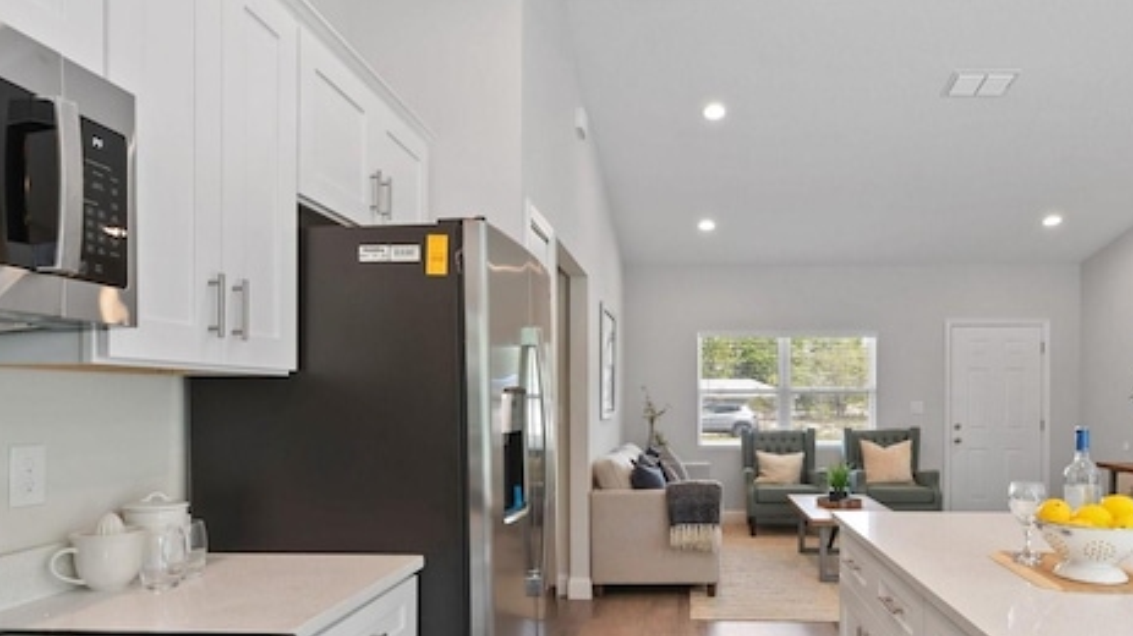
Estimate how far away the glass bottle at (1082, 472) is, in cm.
184.2
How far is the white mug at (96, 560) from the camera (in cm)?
153.9
